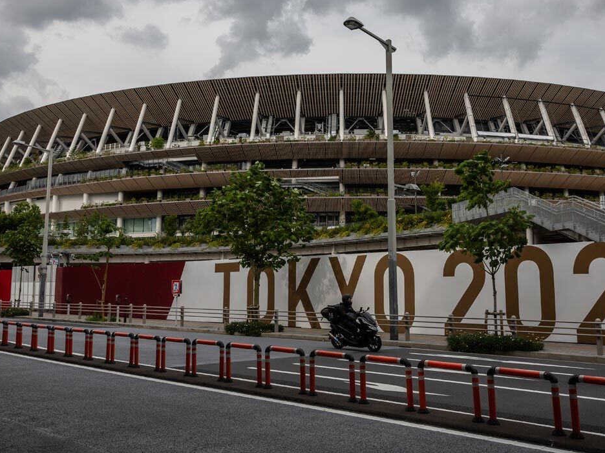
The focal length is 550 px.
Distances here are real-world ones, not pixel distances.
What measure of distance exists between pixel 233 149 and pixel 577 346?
48871mm

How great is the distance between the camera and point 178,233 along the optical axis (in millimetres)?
63198

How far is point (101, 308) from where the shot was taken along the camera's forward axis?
32.8 meters

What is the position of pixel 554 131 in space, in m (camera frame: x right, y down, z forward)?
(32.24, -12.19, 68.84)

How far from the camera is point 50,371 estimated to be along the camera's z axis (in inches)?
503

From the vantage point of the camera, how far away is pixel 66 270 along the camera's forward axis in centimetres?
3993

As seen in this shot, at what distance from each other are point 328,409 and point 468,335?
386 inches

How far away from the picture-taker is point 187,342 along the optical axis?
10953 mm

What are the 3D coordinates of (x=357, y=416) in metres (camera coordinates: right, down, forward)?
(0.80, 2.76, 7.97)

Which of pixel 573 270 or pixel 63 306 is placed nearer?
pixel 573 270

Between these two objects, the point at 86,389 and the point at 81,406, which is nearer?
the point at 81,406

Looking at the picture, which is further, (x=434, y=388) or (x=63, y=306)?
(x=63, y=306)

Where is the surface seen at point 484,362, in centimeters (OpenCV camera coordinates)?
(465, 349, 1386)

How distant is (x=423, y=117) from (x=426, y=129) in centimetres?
168

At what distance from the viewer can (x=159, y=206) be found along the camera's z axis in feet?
208

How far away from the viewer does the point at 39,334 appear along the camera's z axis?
906 inches

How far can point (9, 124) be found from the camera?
82.1 m

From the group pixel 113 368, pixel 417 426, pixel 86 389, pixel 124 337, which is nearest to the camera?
pixel 417 426

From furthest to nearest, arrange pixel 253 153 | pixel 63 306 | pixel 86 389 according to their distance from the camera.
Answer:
1. pixel 253 153
2. pixel 63 306
3. pixel 86 389

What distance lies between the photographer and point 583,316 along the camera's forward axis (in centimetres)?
1810

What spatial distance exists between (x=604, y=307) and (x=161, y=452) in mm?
16266

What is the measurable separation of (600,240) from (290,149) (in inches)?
1672

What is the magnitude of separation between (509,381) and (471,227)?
336 inches
